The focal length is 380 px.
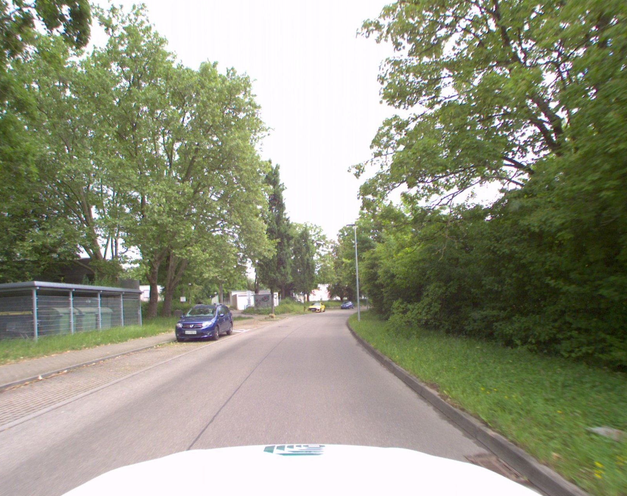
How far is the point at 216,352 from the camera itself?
11.6 metres

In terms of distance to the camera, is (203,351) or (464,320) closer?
(203,351)

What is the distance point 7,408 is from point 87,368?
3.90 meters

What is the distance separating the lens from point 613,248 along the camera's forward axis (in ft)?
22.0

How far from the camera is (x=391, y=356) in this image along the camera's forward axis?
29.6ft

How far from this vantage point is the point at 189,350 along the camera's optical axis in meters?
11.9

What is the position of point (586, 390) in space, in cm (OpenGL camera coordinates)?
(339, -177, -475)

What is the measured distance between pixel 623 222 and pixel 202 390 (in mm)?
6973

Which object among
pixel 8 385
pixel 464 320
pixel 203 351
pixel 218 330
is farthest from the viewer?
pixel 218 330

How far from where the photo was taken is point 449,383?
5.79 m

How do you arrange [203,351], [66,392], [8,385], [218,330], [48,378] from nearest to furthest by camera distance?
[66,392], [8,385], [48,378], [203,351], [218,330]

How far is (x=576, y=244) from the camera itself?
6.89 metres

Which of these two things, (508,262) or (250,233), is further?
(250,233)

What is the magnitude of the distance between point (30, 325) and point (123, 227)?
25.1 feet

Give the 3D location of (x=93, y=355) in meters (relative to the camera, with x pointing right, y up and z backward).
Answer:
(-6.85, -3.26, -10.97)

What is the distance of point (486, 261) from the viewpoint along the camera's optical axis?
1000 cm

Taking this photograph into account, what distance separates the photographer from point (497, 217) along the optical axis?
397 inches

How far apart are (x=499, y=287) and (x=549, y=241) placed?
1596mm

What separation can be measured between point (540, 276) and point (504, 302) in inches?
103

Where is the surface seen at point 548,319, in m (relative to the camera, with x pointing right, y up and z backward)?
(4.94, -1.54, -8.21)

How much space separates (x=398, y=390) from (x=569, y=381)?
249cm

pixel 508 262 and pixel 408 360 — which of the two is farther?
pixel 508 262

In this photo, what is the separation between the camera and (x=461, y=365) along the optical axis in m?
7.00
